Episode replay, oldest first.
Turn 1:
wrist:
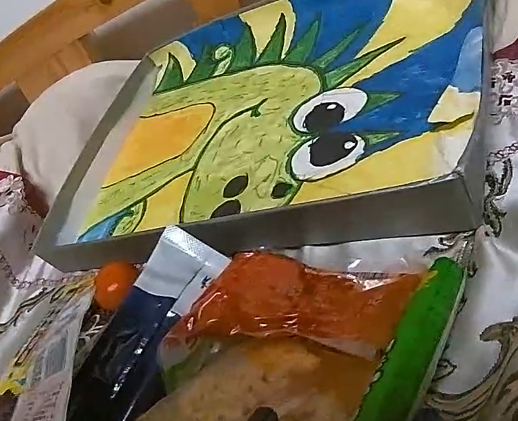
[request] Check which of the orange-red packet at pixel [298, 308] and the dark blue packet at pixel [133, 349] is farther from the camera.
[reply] dark blue packet
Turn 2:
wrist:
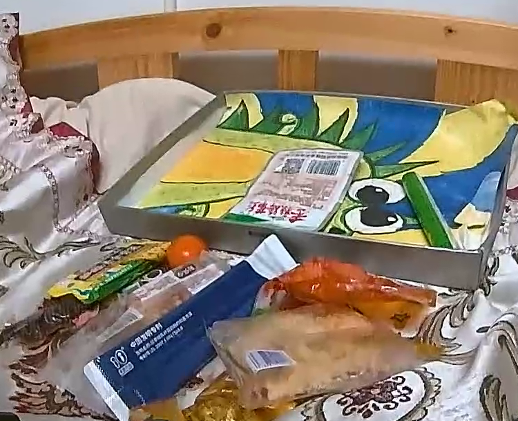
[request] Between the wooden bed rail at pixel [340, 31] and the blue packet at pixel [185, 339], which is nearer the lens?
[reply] blue packet
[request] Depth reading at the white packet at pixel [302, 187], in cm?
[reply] 48.4
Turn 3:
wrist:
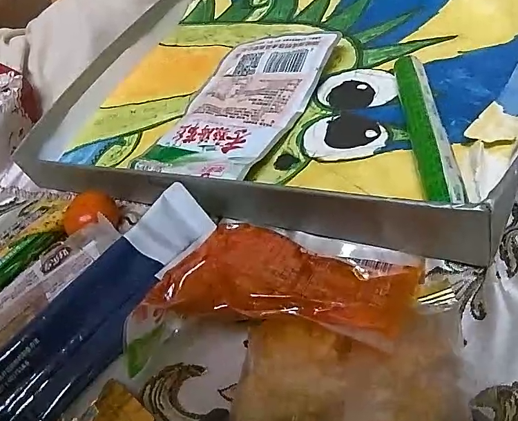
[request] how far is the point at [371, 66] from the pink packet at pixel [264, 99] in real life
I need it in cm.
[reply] 7.2
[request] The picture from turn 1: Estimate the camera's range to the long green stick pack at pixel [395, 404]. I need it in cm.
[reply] 13.9
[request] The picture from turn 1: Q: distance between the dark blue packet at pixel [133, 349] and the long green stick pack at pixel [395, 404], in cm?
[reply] 13.8
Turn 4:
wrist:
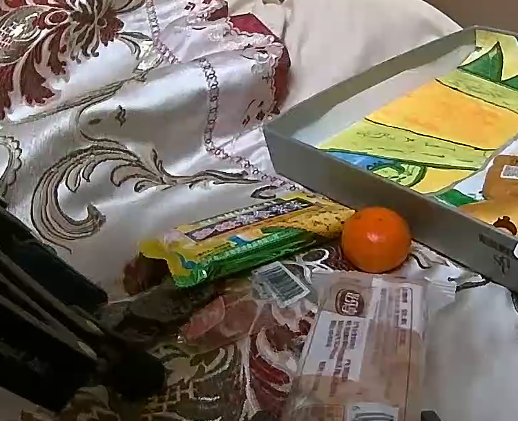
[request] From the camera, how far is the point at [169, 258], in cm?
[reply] 24.1
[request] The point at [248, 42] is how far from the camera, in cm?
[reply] 42.4
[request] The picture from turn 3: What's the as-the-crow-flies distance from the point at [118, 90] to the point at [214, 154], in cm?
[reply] 18.5
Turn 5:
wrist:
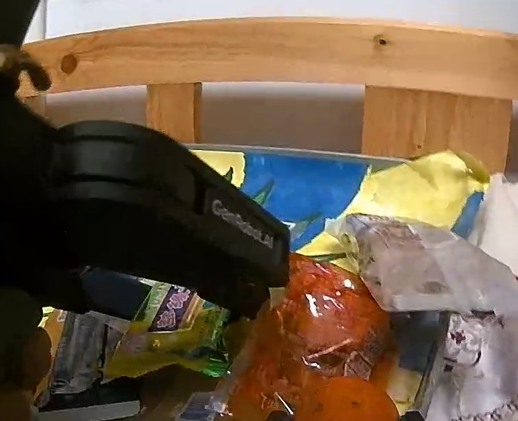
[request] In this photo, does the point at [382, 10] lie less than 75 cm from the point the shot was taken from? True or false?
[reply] true
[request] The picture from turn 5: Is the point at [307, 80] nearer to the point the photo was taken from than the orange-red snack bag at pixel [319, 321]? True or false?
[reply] false
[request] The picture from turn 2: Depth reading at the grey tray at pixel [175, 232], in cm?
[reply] 44.6
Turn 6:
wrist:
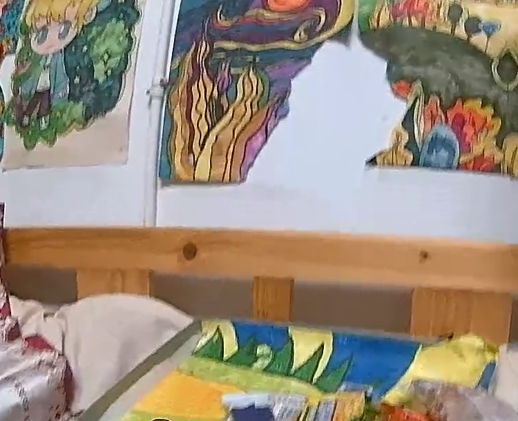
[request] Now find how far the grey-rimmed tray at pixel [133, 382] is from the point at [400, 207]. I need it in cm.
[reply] 38.9
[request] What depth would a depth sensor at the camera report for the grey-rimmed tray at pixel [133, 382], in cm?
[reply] 52.7
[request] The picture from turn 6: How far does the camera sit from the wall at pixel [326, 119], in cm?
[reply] 67.5
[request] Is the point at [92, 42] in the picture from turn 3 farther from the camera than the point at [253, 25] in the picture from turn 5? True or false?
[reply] true
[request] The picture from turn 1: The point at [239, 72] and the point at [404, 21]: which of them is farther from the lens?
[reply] point at [239, 72]
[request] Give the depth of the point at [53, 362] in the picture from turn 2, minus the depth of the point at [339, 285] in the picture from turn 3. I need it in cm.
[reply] 11.7
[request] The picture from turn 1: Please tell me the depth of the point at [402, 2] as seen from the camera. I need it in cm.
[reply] 37.6
